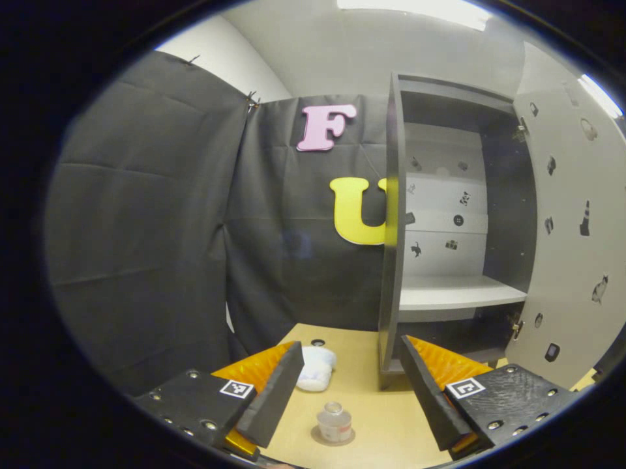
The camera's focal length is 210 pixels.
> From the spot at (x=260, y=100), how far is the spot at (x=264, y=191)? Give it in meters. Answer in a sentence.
The actual distance between the spot at (x=260, y=100) and the spot at (x=264, y=191) is close to 0.808 meters.
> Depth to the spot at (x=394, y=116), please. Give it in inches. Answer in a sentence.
Along the camera's viewing axis, the spot at (x=394, y=116) is 15.1 inches out.
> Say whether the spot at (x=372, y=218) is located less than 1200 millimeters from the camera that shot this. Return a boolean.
True
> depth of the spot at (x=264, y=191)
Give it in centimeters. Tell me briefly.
The depth of the spot at (x=264, y=191) is 94.8 centimeters.
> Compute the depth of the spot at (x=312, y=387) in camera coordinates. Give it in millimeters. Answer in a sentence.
The camera is separated from the spot at (x=312, y=387) by 413 millimeters.
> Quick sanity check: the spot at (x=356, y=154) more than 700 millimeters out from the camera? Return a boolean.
True
